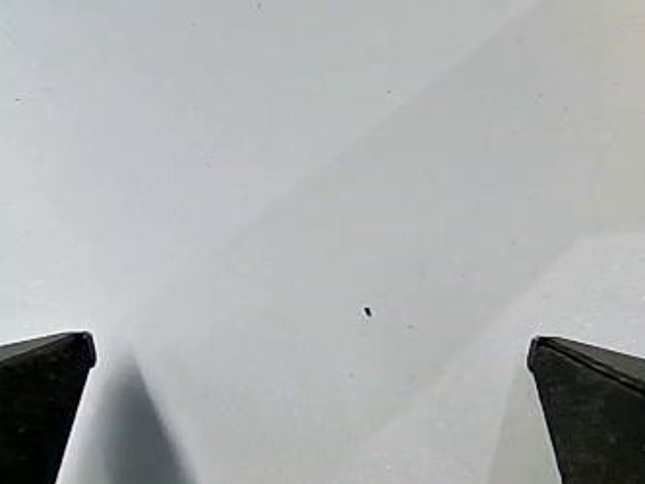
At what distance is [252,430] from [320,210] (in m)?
0.042

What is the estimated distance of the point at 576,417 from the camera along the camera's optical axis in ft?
0.255

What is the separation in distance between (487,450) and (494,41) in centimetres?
8.3

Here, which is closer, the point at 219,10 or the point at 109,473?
the point at 109,473

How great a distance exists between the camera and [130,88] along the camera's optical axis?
0.422 ft

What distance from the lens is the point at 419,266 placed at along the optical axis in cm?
10.5

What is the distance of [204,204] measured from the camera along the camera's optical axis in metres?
0.113

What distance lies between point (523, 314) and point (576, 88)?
50 millimetres

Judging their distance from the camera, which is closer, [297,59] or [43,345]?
[43,345]

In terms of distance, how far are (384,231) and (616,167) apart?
0.045m

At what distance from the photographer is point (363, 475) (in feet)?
0.292

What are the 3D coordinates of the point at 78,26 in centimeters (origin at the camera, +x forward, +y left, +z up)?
(13.8, 5.5, 4.8)

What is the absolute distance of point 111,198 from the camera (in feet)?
0.377

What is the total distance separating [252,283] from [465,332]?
38 millimetres

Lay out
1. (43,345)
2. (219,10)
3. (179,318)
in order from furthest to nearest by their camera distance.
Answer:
(219,10)
(179,318)
(43,345)

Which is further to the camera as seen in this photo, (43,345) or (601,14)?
(601,14)

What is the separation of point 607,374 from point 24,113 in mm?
119

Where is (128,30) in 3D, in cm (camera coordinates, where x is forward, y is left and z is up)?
(13.7, 4.3, 4.6)

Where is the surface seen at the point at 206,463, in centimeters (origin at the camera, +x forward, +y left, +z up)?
(9.1, 1.9, -3.6)

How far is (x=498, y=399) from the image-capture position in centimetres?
9.4

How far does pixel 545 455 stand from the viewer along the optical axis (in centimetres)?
9.1

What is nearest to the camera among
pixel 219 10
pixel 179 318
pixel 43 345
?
pixel 43 345

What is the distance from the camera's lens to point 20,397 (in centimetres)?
7.5
